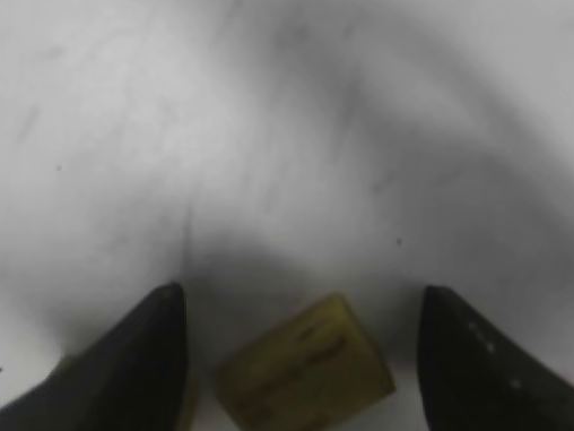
What's the depth of the small yellowish eraser at (304, 390) in this frame? [inches] Just the number.
4.7

Say whether the point at (151, 2) is located less than 2 inches from the camera that shot this. (yes/no)
no

Give the depth of the point at (58, 244) relative to the camera. [inches] Just the number.
4.6

